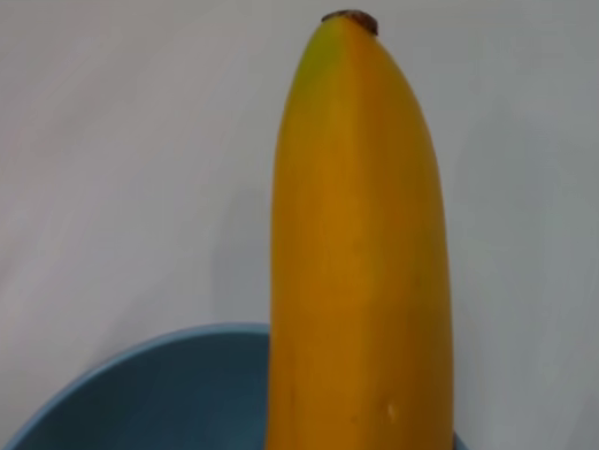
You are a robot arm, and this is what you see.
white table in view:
yes
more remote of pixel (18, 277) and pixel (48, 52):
pixel (48, 52)
